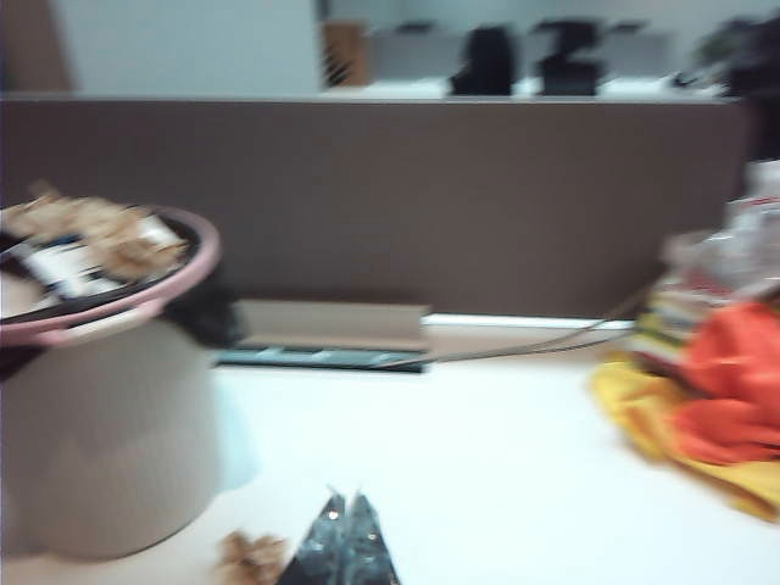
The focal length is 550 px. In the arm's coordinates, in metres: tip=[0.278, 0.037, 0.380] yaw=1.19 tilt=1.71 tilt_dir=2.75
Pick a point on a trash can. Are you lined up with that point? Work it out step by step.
Trash can: at (112, 468)
Going straight down, the gripper lands: below the image
Gap right in the image ≈ -0.237 m
Gap up in the image ≈ 0.277 m
Image right, in the arm's axes = (cos(yaw), sin(yaw)) = (cos(1.19), sin(1.19)) = (0.372, 0.928)
Image up, in the arm's axes = (-sin(yaw), cos(yaw)) = (-0.928, 0.372)
Move = gap right × image right + gap up × image up = -0.237 × (0.372, 0.928) + 0.277 × (-0.928, 0.372) = (-0.345, -0.117) m
Goal = tip + move = (0.278, 0.037) + (-0.345, -0.117) = (-0.067, -0.080) m
Distance to move = √((-0.345)² + (-0.117)²) = 0.364 m
Lined up (within 0.02 m)? 0.364 ≥ 0.02, so no
